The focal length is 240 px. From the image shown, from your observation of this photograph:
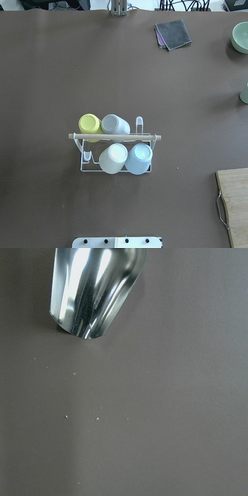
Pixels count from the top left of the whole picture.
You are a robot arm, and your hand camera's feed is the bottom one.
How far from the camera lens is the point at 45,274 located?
294mm

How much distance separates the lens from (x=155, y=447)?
1.013 feet

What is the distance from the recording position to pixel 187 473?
0.31m

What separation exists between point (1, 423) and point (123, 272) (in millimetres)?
240

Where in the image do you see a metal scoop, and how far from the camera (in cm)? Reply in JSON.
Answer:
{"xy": [92, 290], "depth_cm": 27.2}

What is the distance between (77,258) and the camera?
263 millimetres

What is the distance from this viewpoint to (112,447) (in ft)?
1.01

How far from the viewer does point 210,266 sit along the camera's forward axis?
299mm

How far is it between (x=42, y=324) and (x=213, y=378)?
0.23 m

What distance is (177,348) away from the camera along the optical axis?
30.3 centimetres

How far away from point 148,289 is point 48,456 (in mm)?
247

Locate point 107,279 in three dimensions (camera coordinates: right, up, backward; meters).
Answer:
(-0.019, 0.105, -0.271)

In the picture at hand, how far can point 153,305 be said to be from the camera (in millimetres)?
300

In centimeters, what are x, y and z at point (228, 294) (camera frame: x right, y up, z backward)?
(13.1, 9.7, -30.1)
